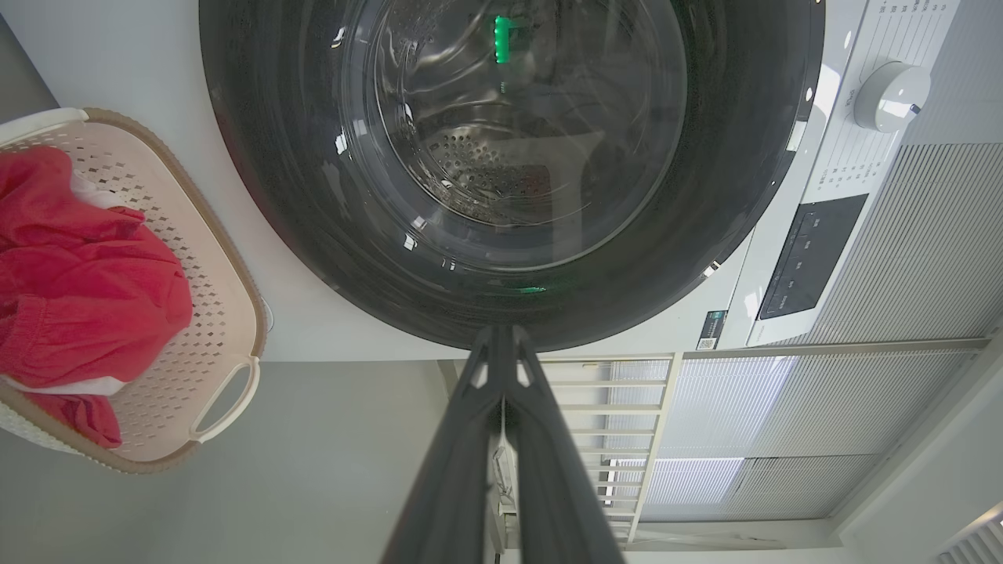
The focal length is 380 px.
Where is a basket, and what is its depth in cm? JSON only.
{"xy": [211, 305], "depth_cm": 45.8}
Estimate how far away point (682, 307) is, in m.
0.466
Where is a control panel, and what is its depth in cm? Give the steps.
Position in the image: (807, 259)
Edges: (780, 316), (834, 199)
Apparent size = sqrt((834 - 780)^2 + (316 - 199)^2) = 129 px
Physical size: about 15.1 cm
Distance = focal length * physical size / apparent size = 380 * 15.1 / 129 = 44.5 cm
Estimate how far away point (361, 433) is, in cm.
101.9
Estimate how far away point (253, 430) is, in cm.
63.9
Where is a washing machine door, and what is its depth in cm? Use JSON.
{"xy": [518, 156], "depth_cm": 39.1}
